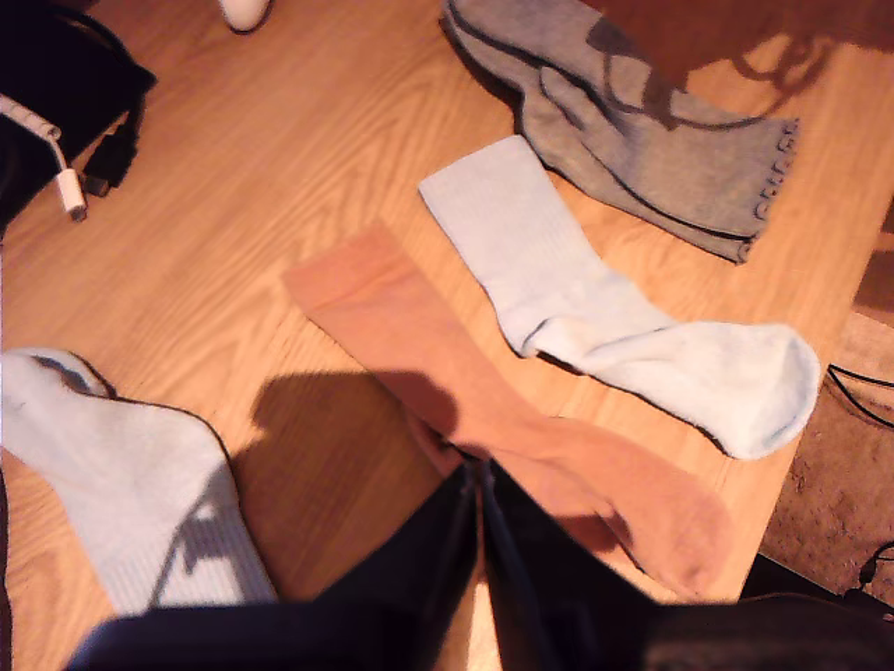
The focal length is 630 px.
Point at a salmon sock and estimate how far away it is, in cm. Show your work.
Position in the image: (421, 337)
Opposite edges: (315, 256), (718, 576)
Span in pixels = √((718 - 315)² + (576 - 256)²) = 515 px
Actual span ≈ 24.9 cm
Depth = focal length × actual span / span in pixels = 630 × 24.9 / 515 = 30.5 cm
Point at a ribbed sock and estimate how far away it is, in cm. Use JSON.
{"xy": [601, 309], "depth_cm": 34.2}
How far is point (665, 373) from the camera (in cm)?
31.3
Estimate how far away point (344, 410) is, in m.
0.326
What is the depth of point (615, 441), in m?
0.310
